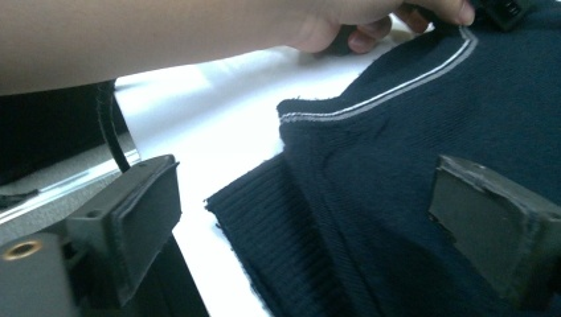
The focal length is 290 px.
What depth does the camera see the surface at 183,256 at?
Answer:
about 126mm
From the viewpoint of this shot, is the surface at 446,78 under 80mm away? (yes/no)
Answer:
no
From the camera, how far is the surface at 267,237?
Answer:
about 123mm
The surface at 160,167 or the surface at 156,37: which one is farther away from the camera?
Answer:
the surface at 156,37
